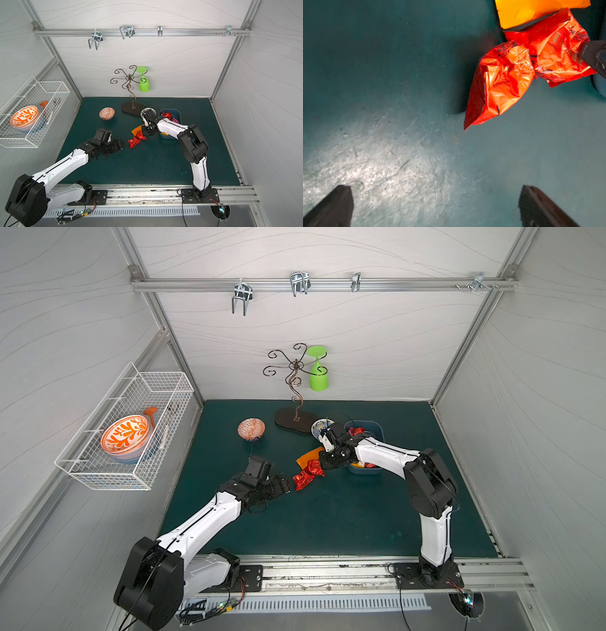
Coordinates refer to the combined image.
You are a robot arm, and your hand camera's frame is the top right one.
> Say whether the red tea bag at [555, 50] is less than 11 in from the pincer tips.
yes
